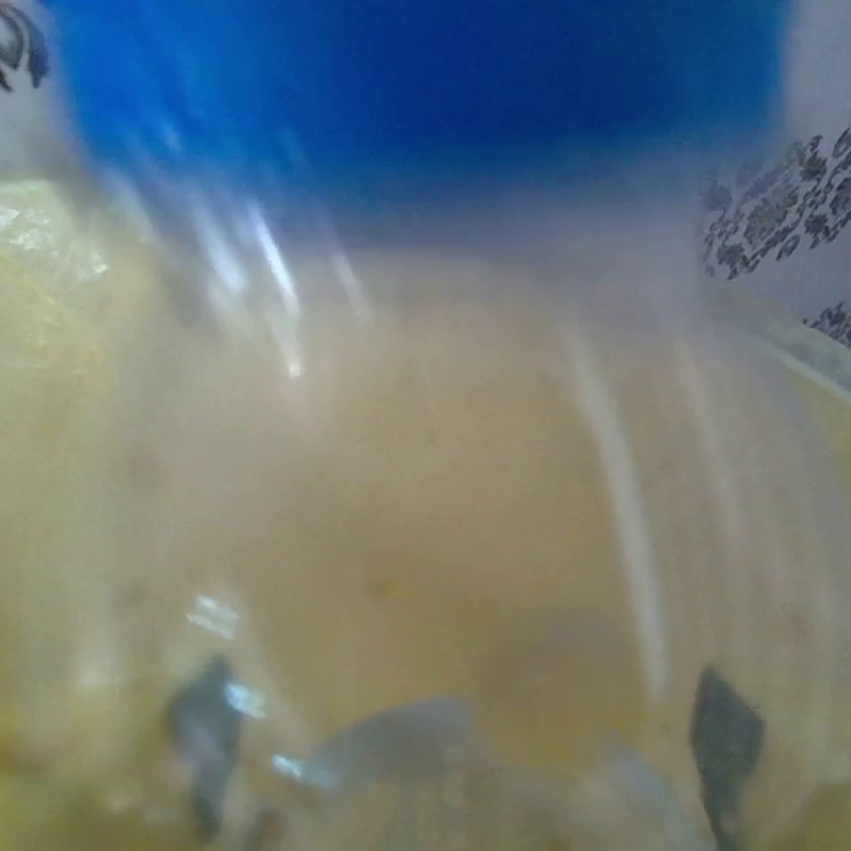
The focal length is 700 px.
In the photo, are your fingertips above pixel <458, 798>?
Yes
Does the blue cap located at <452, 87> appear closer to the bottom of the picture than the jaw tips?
No
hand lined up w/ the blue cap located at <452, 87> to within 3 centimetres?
No
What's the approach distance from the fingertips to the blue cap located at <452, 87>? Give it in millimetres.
About 139 millimetres
